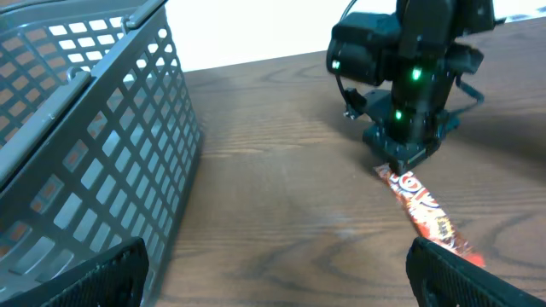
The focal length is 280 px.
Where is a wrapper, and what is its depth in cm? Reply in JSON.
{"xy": [431, 221], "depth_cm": 37.0}
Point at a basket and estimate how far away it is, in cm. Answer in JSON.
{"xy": [101, 140], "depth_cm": 24.1}
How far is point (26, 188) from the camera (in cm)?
16.9
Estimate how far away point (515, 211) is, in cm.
37.4
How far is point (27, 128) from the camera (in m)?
0.172
